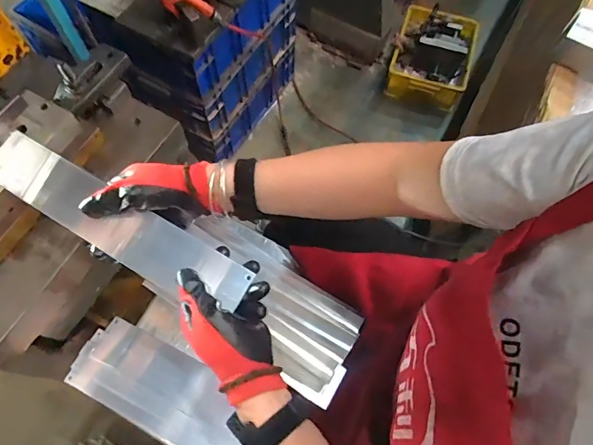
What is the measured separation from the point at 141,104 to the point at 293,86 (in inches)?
38.41

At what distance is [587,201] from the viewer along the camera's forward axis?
24.6 centimetres

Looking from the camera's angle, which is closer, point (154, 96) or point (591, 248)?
point (591, 248)

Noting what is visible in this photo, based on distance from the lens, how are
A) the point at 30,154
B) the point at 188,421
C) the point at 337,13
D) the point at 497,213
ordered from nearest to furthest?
1. the point at 497,213
2. the point at 30,154
3. the point at 188,421
4. the point at 337,13

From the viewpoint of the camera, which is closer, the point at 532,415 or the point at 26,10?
the point at 532,415

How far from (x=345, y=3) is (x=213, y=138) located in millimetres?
826

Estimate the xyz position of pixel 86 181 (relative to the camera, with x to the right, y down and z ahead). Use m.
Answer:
(-0.232, -0.045, 0.450)

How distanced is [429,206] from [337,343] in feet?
0.886

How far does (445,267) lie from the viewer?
0.537m

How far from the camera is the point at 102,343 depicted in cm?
60.0

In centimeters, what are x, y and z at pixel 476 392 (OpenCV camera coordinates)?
(11.2, 10.5, 25.8)

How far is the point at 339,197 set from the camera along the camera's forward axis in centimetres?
43.2

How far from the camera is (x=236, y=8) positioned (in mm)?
903

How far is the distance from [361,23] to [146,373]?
1.528 m

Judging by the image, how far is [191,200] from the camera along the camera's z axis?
432 mm

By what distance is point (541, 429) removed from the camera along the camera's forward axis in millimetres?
234

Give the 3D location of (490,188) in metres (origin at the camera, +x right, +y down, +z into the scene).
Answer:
(0.149, -0.026, 0.315)

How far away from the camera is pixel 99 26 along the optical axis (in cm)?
88.7

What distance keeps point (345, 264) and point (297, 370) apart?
0.165m

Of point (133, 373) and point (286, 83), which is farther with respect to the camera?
point (286, 83)

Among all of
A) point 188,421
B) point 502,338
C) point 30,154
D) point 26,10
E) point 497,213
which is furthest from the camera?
point 26,10

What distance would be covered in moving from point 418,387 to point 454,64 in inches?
51.54

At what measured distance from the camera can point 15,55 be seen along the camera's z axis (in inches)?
14.21
